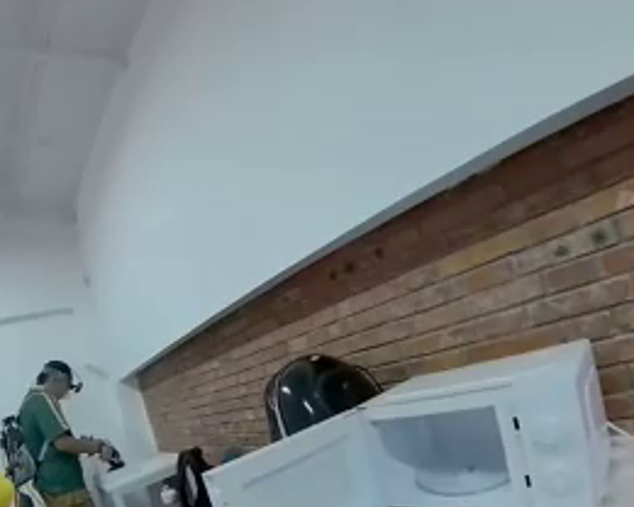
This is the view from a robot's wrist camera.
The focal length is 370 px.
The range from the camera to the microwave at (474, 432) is 31 inches.
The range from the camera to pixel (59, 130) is 90 inches.
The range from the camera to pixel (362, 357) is 44 inches.
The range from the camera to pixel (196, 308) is 61 inches.
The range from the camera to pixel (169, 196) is 66 inches.
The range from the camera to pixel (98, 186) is 98 inches.
